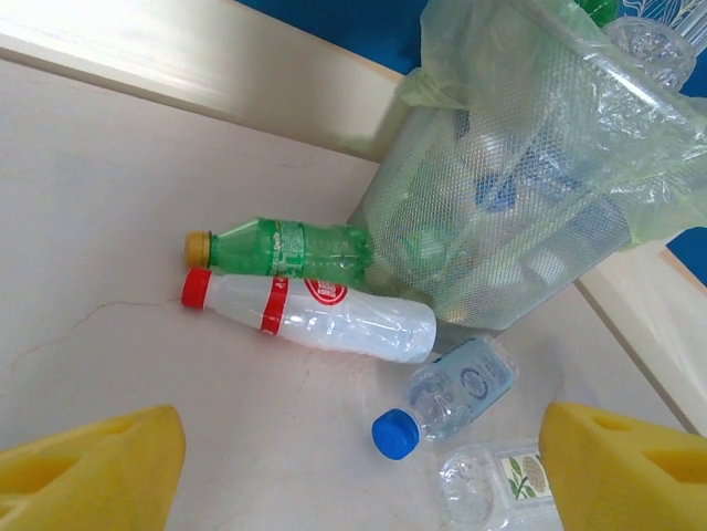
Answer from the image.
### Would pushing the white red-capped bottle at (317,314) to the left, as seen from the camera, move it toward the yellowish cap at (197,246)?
Yes

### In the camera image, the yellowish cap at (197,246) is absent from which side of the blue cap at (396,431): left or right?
Right

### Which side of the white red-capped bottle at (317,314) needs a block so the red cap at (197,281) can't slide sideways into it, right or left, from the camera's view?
Left

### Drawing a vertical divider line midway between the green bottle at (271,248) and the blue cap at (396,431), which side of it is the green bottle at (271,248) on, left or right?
Left

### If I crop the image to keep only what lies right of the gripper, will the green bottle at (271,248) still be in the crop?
No

